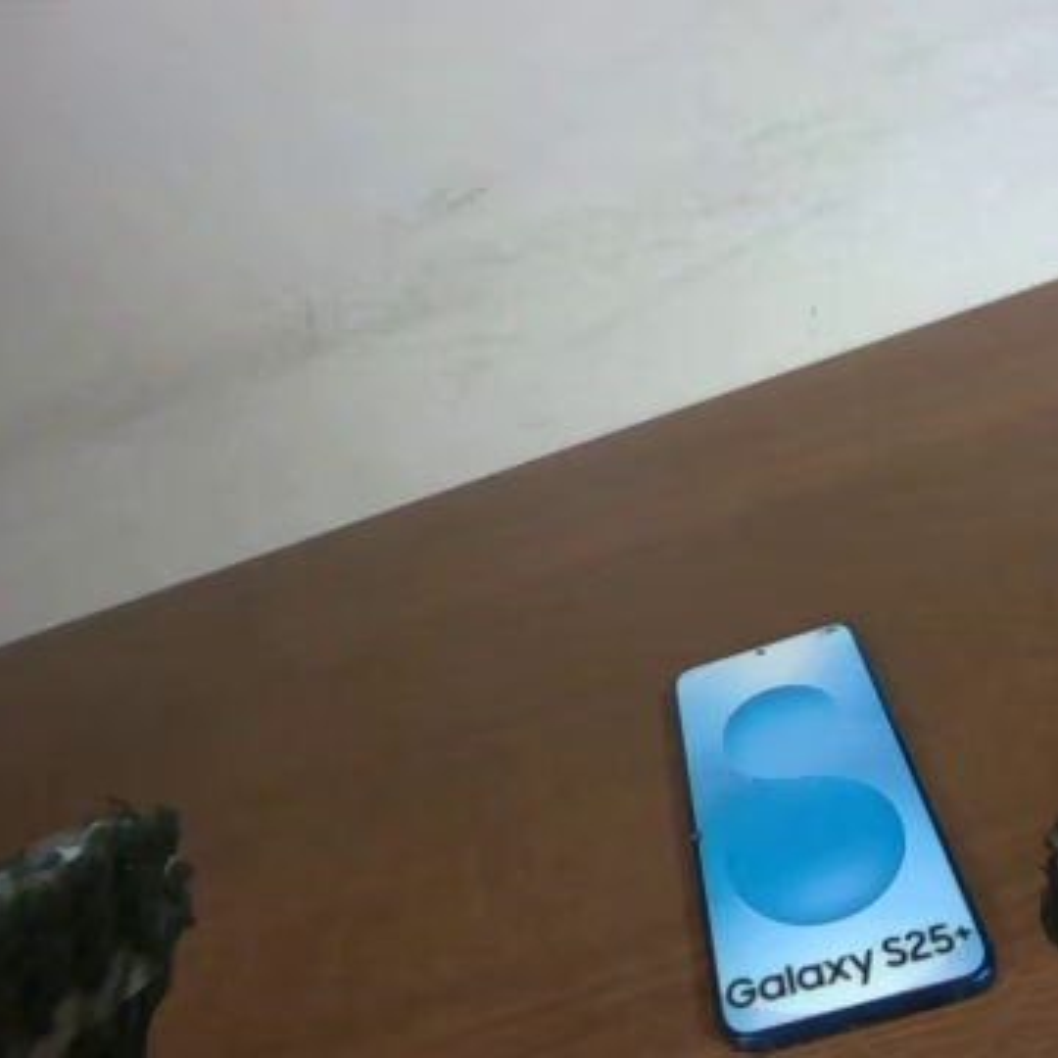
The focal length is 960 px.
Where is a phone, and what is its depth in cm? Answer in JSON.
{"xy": [847, 938], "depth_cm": 26.7}
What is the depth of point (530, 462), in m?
0.635
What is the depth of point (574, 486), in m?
0.582
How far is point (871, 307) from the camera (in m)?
0.609
